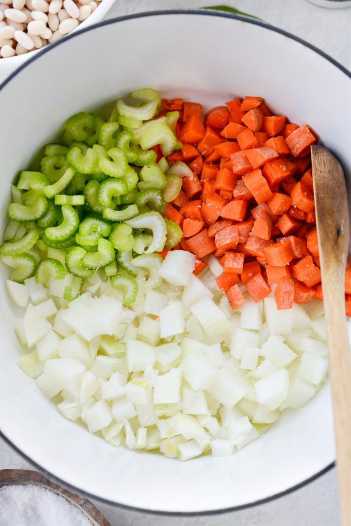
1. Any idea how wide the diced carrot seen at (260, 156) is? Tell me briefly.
10 mm wide.
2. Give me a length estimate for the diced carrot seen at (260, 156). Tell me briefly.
Around 17 mm, longest side.
